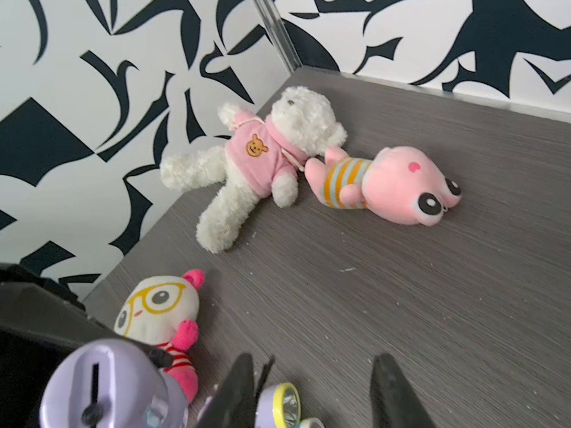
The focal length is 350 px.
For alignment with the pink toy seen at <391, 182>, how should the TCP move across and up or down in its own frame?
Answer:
right 8 cm, down 12 cm
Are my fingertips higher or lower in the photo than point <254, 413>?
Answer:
higher
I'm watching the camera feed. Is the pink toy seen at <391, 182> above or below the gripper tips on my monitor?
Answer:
above
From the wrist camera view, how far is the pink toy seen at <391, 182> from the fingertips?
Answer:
35 cm
